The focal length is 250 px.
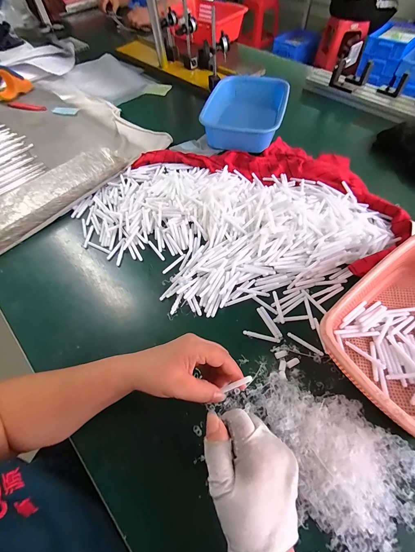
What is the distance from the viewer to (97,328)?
427 millimetres

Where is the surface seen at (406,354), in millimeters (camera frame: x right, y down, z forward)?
(294, 117, 375)

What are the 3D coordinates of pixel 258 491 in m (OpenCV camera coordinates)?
(0.044, 0.186, 0.219)

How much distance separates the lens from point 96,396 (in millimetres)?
303

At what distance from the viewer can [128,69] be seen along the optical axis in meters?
0.965

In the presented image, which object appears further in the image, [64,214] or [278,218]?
[64,214]

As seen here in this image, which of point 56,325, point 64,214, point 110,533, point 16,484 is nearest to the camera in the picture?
point 16,484

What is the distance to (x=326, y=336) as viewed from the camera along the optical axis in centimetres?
33.3

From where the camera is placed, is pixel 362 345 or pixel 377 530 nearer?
pixel 377 530

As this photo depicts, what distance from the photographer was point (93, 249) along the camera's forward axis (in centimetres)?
51.7

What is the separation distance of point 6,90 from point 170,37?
0.596 m

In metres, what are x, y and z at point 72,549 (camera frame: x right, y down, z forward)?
(-0.118, 0.239, 0.221)

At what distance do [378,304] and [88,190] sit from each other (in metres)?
0.632

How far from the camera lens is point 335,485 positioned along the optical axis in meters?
0.285

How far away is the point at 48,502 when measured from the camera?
243 mm

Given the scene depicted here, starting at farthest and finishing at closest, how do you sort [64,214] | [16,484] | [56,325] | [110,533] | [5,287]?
1. [64,214]
2. [5,287]
3. [56,325]
4. [110,533]
5. [16,484]

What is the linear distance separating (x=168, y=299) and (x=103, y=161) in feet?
1.295

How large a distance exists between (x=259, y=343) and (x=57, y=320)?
1.118 ft

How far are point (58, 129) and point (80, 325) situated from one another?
0.646m

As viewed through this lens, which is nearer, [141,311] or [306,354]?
[306,354]

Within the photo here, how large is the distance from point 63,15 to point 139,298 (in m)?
1.606

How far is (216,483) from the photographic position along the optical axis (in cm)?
22.7

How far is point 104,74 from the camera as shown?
95.6 cm
